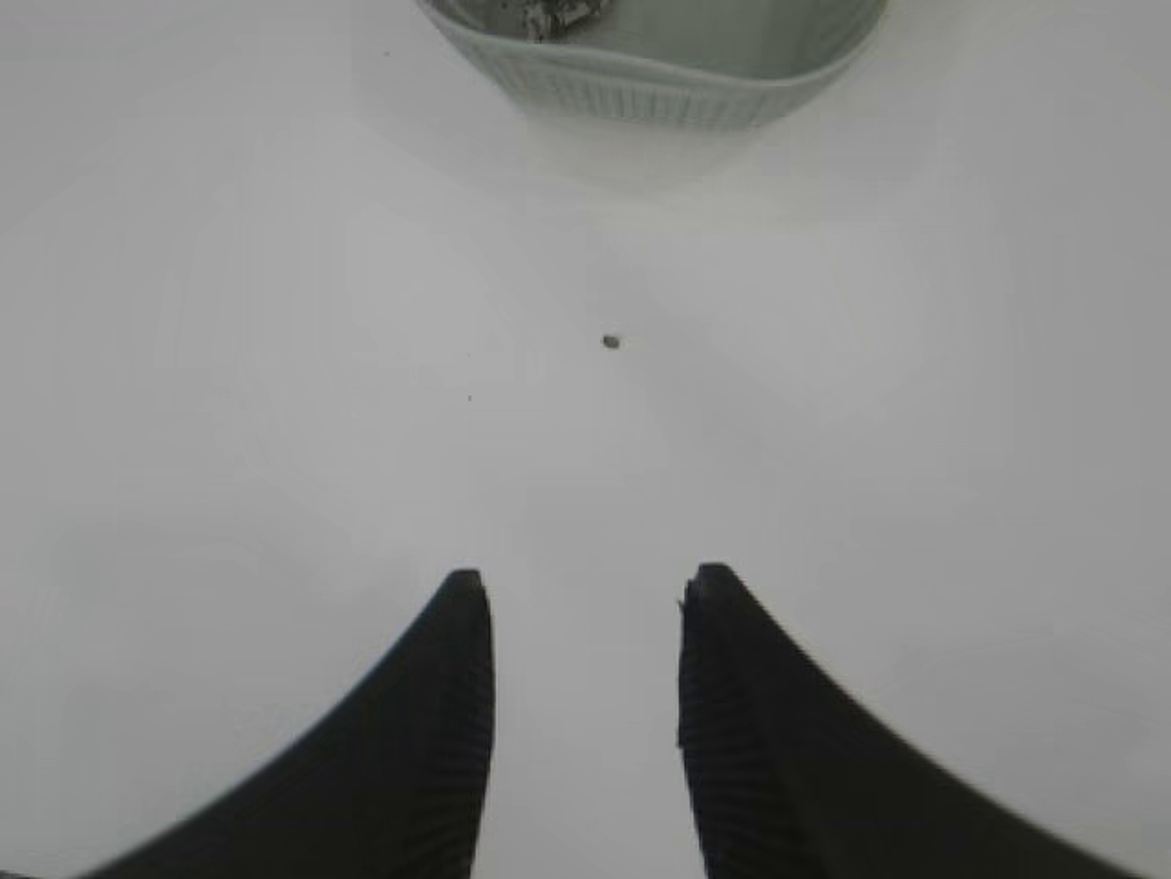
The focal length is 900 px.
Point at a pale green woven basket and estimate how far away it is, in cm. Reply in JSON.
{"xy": [774, 37], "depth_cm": 33.9}
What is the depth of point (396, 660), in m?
0.092
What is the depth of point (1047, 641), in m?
0.338
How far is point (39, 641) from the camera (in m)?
0.363
